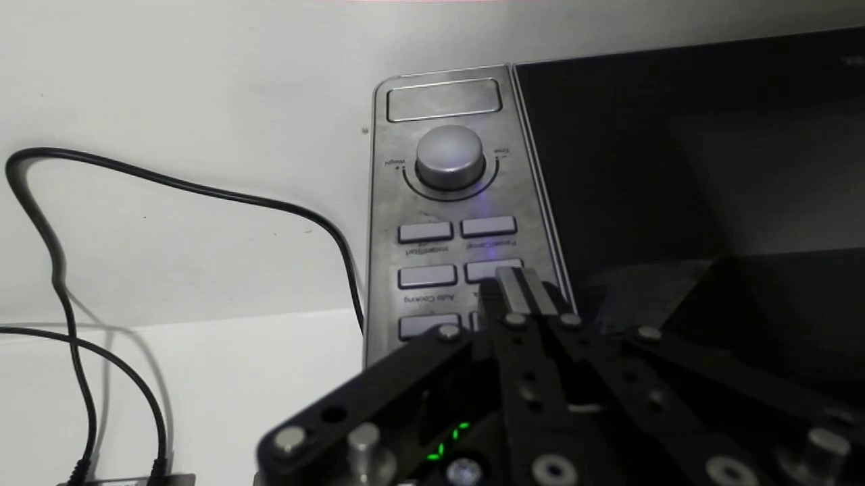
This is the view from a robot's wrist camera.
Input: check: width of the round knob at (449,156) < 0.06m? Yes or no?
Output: Yes
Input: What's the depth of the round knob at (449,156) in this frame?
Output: 206mm
